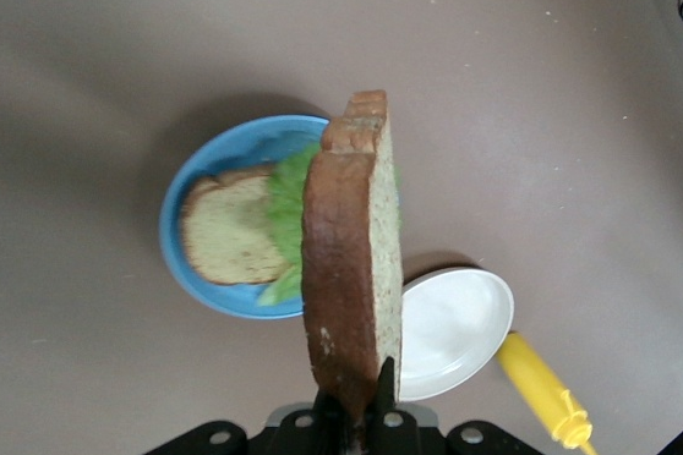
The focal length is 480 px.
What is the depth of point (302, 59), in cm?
37.7
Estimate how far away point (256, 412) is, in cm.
55.3
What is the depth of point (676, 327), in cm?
86.1
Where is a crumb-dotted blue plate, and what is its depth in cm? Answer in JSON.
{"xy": [272, 138], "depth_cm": 39.1}
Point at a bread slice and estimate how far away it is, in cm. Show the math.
Pixel: (229, 247)
Opposite edges: (181, 238), (267, 223)
Span in the image = √((267 - 181)² + (238 - 223)²) = 87 px
Actual span ≈ 7.1 cm
Depth = focal length × actual span / span in the image = 480 × 7.1 / 87 = 39.2 cm
